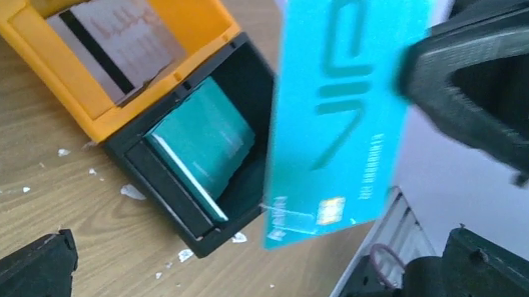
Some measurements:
To bring the tool in line with the teal credit card at pixel (x=339, y=109), nudge it right.
Along the tool axis, the teal credit card at pixel (x=339, y=109) sits beyond the tool tip by 3.9 cm.
